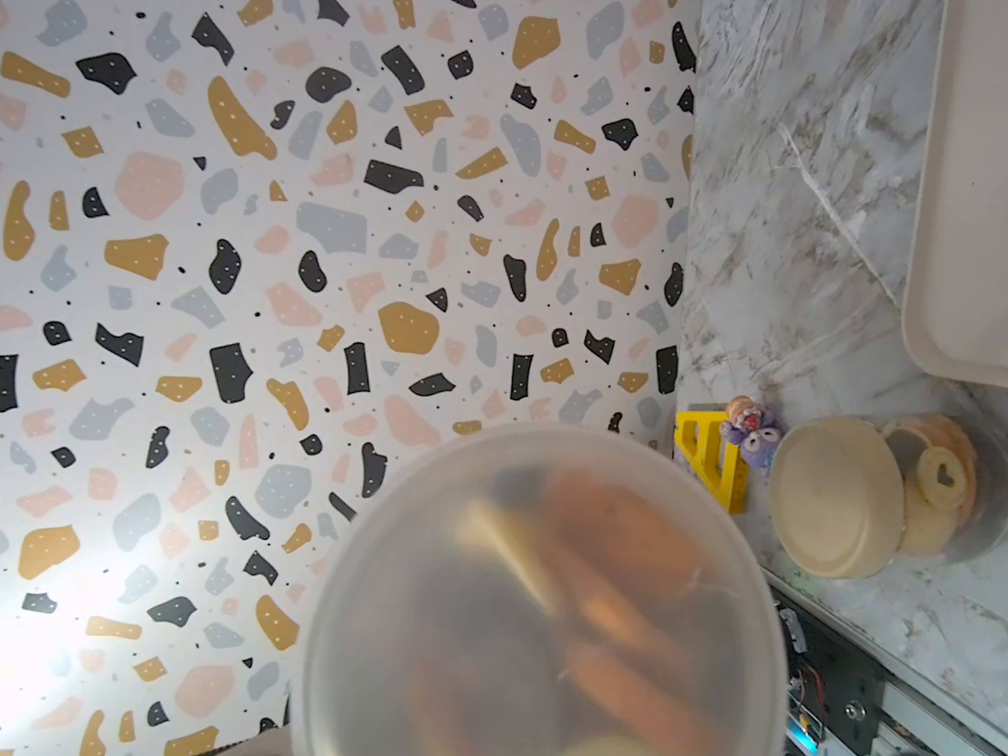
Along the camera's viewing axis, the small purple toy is 21 in out.
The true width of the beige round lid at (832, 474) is 3 in.
